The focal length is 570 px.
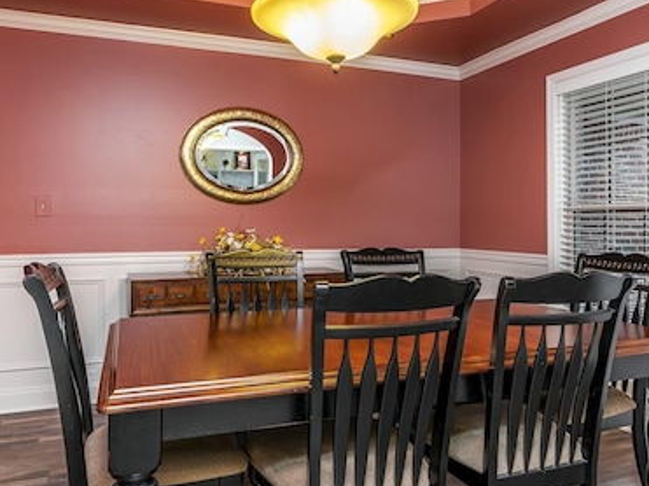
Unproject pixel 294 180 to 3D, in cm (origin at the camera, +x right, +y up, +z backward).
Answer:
(-22, 46, -418)

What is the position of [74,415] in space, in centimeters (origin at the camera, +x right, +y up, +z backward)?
(-68, -47, -160)

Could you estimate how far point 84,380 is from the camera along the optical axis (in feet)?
6.34

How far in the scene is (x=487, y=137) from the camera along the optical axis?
14.2 feet

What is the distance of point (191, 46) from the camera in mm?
3885

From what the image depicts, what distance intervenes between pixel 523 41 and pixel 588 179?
1.06 m

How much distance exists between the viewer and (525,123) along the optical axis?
3924mm

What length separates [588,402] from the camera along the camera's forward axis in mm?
1803

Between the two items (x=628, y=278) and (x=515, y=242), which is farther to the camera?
(x=515, y=242)

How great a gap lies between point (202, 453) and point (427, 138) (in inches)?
133

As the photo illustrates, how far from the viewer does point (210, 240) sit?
158 inches

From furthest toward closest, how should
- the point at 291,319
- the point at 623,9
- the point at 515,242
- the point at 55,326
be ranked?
the point at 515,242
the point at 623,9
the point at 291,319
the point at 55,326

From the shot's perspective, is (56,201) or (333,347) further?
(56,201)

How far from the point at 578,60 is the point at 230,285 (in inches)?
101

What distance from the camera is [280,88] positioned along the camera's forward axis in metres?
4.14

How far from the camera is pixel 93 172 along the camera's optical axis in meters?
3.74

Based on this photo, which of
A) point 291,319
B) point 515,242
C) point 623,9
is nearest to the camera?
point 291,319

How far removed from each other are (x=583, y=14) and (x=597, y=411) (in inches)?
102

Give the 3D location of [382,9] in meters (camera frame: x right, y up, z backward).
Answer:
(0.21, 0.86, -2.08)

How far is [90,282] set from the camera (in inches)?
147

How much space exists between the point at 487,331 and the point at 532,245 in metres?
2.00

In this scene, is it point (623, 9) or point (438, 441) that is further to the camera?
point (623, 9)

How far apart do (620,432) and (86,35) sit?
401 cm
